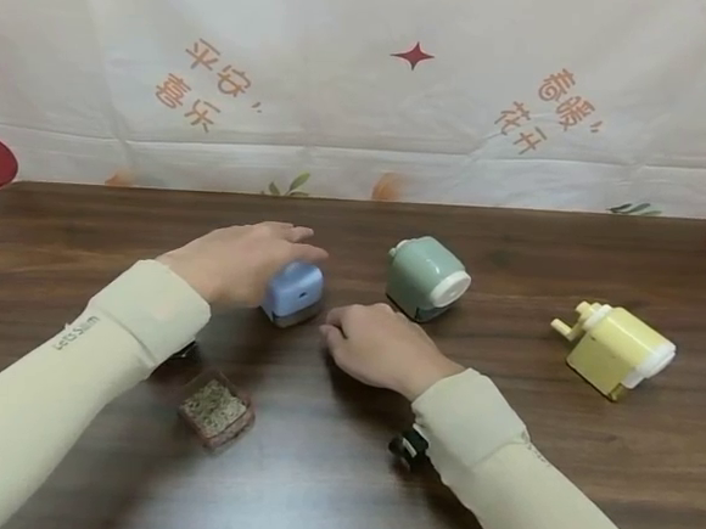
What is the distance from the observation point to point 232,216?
2.340 feet

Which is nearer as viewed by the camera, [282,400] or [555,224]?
[282,400]

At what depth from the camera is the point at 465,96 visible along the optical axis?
62.7 centimetres

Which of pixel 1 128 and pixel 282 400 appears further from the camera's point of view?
pixel 1 128

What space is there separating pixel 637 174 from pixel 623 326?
26.9 cm

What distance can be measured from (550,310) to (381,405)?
230mm

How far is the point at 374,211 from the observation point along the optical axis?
732 millimetres

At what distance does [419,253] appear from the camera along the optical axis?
59.1cm

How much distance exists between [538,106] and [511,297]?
236 millimetres

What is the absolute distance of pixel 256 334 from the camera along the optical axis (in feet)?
1.966

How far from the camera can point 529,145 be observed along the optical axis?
681mm

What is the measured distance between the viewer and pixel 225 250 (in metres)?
0.455

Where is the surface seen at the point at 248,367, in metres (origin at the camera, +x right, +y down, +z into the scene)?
(-0.104, 0.112, 0.579)

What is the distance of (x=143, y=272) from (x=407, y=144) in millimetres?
383

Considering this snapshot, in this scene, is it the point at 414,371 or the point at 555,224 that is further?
the point at 555,224

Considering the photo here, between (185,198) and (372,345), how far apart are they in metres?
0.367

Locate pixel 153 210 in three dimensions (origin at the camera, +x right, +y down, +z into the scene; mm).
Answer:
(-249, -75, 706)

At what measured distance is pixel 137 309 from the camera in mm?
385

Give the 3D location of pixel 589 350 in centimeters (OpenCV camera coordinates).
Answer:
(22.1, 8.9, 57.1)

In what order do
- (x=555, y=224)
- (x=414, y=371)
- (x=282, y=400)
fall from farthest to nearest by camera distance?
(x=555, y=224)
(x=282, y=400)
(x=414, y=371)

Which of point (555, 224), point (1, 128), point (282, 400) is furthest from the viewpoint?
point (555, 224)

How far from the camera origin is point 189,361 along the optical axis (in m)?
0.589

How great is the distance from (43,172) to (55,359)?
0.448m
